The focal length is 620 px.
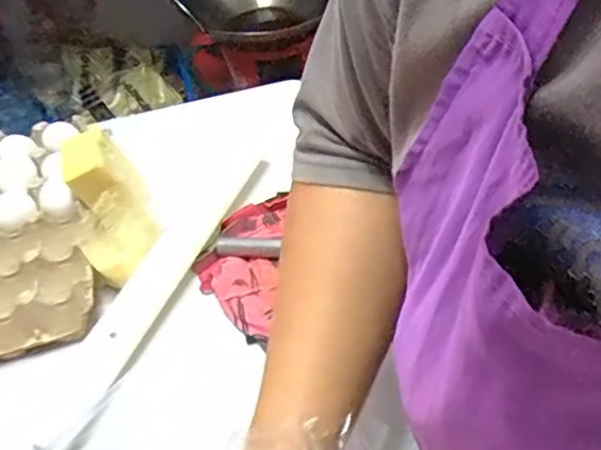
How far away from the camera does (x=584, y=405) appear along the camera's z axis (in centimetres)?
14.4

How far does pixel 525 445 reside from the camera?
6.35 inches

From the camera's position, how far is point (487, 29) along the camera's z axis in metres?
0.20

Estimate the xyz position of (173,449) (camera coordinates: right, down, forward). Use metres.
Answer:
(-0.098, 0.173, 0.517)

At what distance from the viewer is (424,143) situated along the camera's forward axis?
9.35 inches

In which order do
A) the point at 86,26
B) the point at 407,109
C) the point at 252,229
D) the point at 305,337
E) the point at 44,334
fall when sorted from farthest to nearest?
1. the point at 86,26
2. the point at 252,229
3. the point at 44,334
4. the point at 305,337
5. the point at 407,109

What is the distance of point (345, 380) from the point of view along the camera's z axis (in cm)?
34.3

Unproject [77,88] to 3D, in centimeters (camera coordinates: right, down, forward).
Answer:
(-57.0, -35.4, 159.9)

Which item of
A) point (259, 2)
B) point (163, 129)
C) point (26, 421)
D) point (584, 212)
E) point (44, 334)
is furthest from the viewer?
point (259, 2)

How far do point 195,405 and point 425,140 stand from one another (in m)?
0.37

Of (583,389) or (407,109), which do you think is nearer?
(583,389)

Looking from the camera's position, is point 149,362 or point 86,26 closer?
point 149,362

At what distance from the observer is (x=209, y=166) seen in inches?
31.46

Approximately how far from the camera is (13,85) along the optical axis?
4.880 feet

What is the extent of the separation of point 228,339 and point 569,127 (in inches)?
17.09

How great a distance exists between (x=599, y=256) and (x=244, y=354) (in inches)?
16.29

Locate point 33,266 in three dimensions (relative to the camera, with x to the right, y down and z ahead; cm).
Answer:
(-24.0, 3.5, 58.7)

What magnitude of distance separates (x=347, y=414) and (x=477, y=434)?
0.18 m

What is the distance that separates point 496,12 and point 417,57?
0.05 metres

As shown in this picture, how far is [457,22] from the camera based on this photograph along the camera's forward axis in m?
0.21

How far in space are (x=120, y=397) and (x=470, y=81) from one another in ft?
1.33

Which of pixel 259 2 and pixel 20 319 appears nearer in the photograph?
pixel 20 319

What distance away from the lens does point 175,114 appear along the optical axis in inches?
30.74
